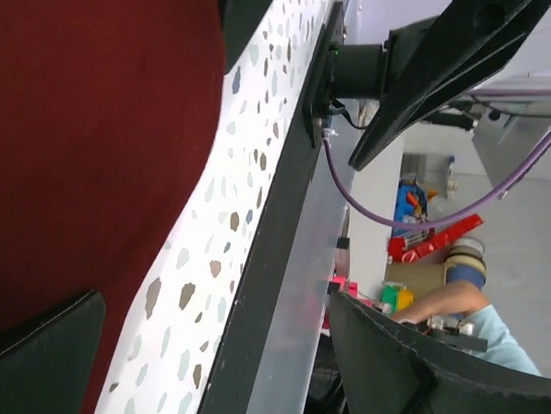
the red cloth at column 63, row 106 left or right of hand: left
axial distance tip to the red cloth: 33 millimetres
